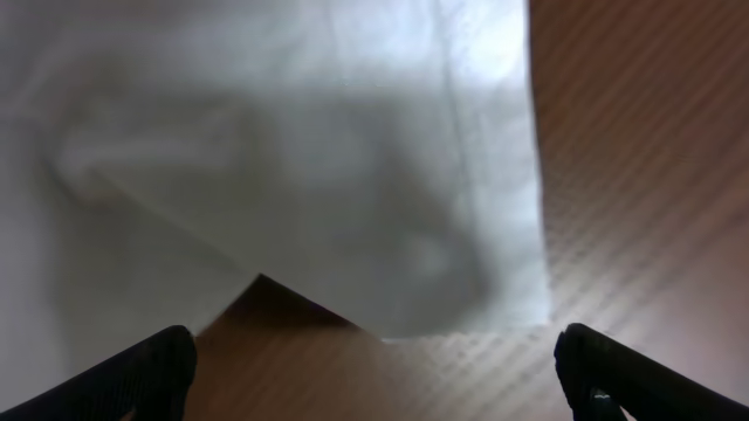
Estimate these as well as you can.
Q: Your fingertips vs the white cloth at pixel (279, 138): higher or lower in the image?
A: The fingertips are lower in the image.
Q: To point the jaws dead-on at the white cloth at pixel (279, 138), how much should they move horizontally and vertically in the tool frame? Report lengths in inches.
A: Jog 1.2 inches left and 1.6 inches up.
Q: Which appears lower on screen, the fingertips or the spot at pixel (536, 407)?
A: In the frame, the spot at pixel (536, 407) appears lower than the fingertips.
